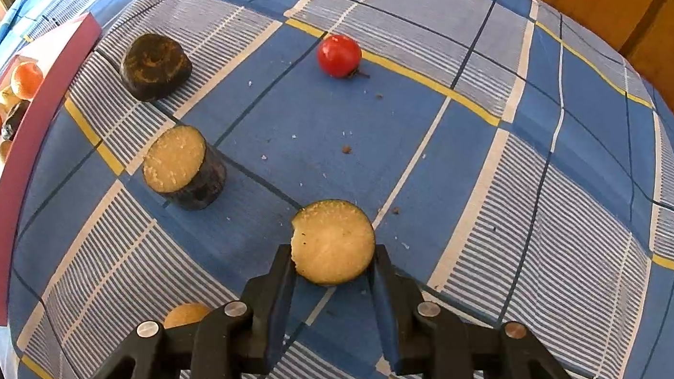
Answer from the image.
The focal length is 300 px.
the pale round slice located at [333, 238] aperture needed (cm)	3
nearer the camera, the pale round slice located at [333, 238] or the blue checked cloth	pale round slice
